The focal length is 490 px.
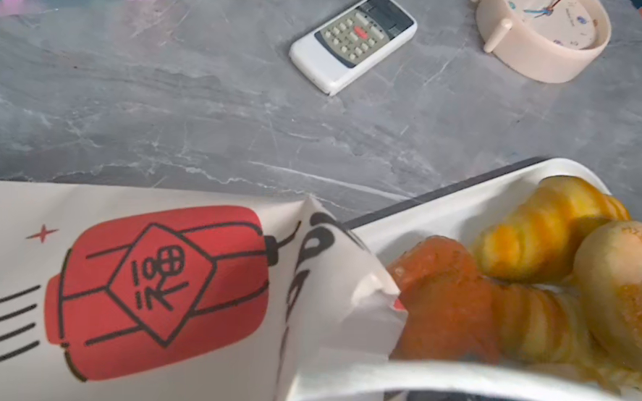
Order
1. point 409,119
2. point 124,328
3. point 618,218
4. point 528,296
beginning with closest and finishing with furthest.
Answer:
point 124,328 → point 528,296 → point 618,218 → point 409,119

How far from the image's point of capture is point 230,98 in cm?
39.0

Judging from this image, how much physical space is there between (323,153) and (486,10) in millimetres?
251

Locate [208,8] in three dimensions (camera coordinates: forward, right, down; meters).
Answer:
(0.433, -0.102, -0.156)

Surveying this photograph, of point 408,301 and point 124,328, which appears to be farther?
point 408,301

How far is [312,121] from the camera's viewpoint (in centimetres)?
40.4

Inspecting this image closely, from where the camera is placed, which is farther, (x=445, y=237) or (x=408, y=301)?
(x=445, y=237)

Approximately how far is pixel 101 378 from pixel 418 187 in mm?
300

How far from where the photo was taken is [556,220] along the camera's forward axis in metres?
0.365

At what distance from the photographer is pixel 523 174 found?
17.06 inches

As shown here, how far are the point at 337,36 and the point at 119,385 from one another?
1.164 feet

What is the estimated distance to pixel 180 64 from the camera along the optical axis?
391 millimetres

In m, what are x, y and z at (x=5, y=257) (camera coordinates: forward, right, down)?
(0.182, -0.128, 0.022)

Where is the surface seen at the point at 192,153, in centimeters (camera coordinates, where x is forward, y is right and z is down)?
(35.2, -9.7, -3.1)

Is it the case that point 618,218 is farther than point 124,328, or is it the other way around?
point 618,218

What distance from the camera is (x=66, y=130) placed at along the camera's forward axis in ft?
1.079

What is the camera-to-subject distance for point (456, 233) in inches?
15.35

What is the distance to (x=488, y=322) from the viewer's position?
31.0cm

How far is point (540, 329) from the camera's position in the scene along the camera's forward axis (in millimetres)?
329

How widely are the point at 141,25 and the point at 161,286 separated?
0.301m

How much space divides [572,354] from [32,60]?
429 mm

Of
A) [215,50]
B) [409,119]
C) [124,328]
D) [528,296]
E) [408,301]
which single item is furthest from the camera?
[409,119]

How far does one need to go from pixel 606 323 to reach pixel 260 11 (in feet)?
1.169
